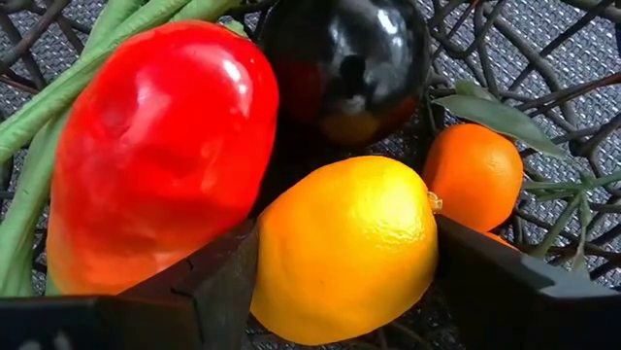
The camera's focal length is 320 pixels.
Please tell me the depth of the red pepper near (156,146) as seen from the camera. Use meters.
0.080 m.

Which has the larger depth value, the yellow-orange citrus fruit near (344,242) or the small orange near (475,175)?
The small orange.

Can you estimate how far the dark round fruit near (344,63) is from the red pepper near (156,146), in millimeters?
57 mm.

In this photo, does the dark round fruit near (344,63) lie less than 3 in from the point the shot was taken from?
No.

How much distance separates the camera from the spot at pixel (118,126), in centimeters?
8.0 cm.

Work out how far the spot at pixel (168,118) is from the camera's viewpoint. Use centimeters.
8.0 cm.

